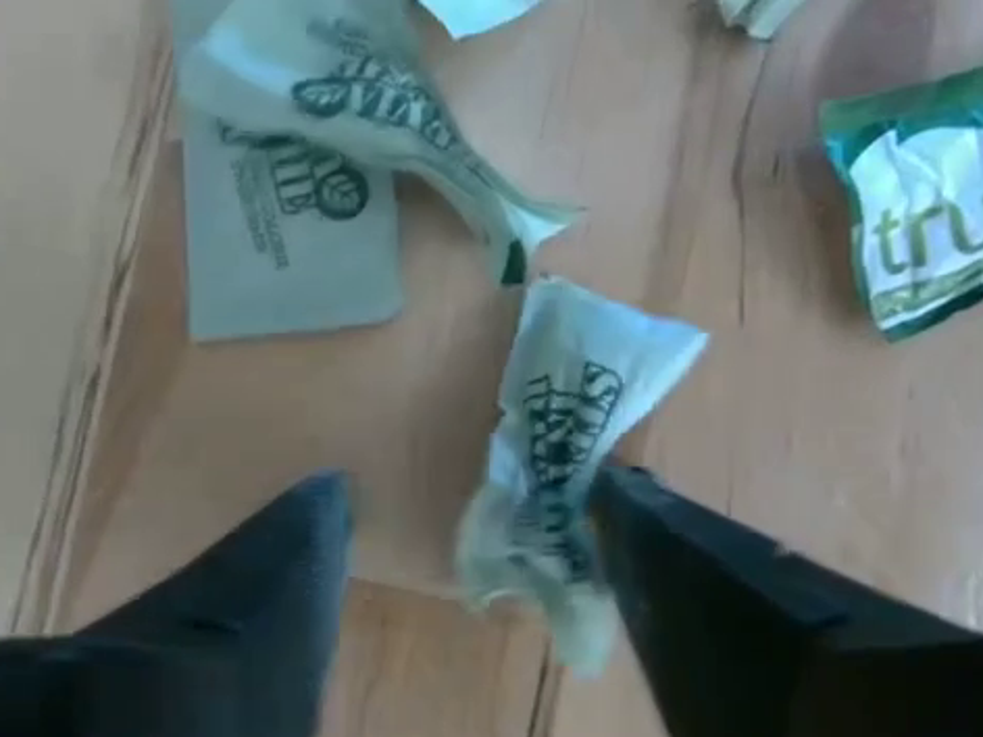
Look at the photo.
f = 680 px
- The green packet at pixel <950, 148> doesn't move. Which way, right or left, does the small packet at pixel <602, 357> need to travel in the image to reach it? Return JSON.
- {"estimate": "right"}
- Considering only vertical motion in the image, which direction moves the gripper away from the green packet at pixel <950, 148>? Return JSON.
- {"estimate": "down"}
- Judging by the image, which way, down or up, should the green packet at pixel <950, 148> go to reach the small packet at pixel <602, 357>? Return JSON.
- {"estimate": "down"}
